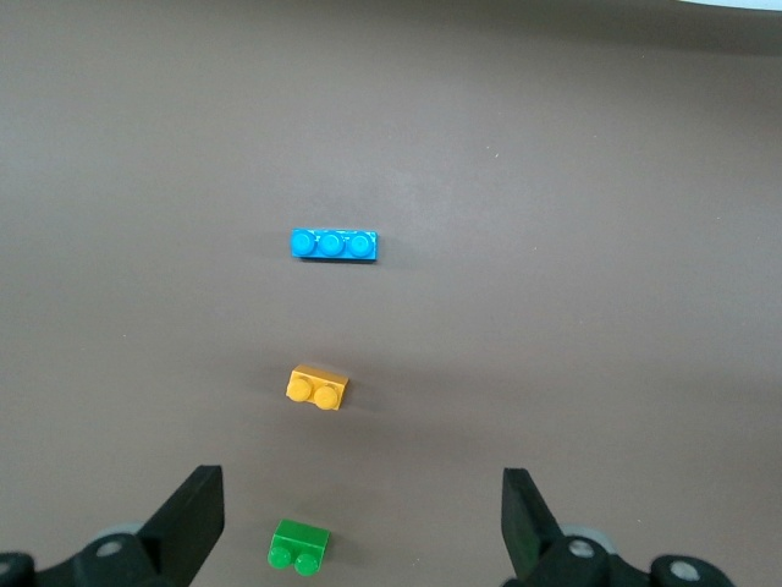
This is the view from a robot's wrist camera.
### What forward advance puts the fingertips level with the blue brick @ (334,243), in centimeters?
36.7 cm

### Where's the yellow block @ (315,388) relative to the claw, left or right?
left

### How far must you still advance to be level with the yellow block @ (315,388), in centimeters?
36.4 cm

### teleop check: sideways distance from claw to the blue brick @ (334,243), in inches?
left: 2.2 in

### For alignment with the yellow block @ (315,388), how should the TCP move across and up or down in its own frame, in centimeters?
left: 7.9 cm, then down: 7.1 cm

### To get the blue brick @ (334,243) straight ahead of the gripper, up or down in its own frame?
up

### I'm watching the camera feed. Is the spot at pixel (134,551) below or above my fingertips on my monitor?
below

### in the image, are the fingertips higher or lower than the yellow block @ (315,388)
lower

